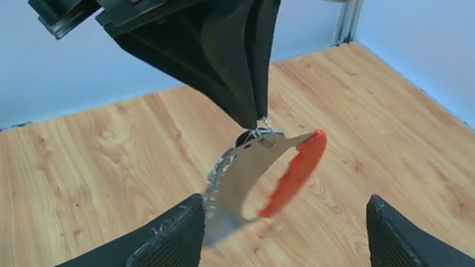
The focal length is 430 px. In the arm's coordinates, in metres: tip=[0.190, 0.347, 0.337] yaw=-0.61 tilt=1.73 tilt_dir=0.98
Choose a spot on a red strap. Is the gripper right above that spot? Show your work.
Red strap: pixel (315, 143)
Spot straight below the gripper: below the picture
Gap right in the picture: about 0.023 m
Gap up in the picture: about 0.109 m
Picture right, in the arm's axes = (cos(yaw), sin(yaw)) = (cos(-0.61), sin(-0.61)) = (0.820, -0.573)
Picture up, in the arm's axes = (-sin(yaw), cos(yaw)) = (0.573, 0.820)
Move = gap right * picture right + gap up * picture up = 0.023 * (0.820, -0.573) + 0.109 * (0.573, 0.820) = (0.081, 0.076) m
Target = tip + move = (0.190, 0.347) + (0.081, 0.076) = (0.271, 0.423) m
Length of the move = sqrt(0.081^2 + 0.076^2) = 0.111 m
Lined up (within 0.02 m)? 0.111 >= 0.02, so no
